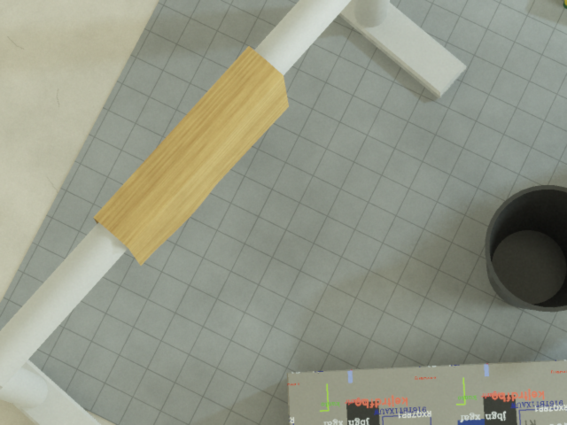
Q: What distance separates the cup seen at (530, 249) from the camera? Roughly is fine.
A: 117 cm
Q: At what distance from the camera does the surface at (416, 29) appear? Roughly is fine.
A: 119 cm
Q: Quick one: depth of the surface at (250, 151)? Roughly is fine.
A: 119 cm
